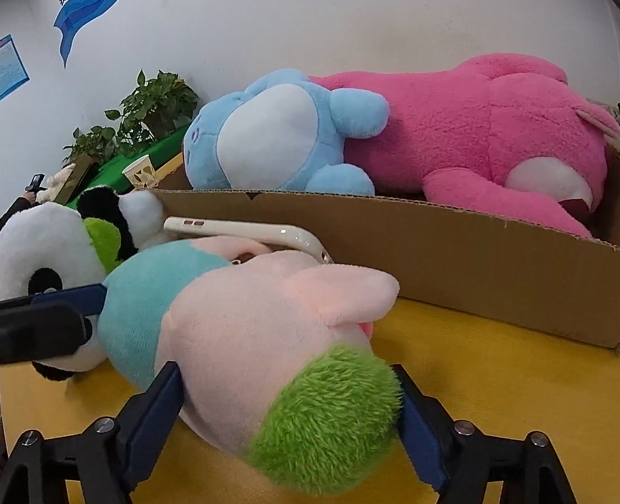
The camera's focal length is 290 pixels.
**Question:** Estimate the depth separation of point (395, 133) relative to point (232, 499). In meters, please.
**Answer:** roughly 0.104 m

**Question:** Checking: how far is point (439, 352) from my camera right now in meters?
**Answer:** roughly 0.143 m

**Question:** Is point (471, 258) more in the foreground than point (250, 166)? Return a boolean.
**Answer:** true

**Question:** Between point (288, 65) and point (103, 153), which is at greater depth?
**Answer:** point (103, 153)

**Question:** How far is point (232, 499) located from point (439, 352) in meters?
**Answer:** roughly 0.139 m

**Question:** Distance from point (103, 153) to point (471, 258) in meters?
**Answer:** roughly 1.961 m

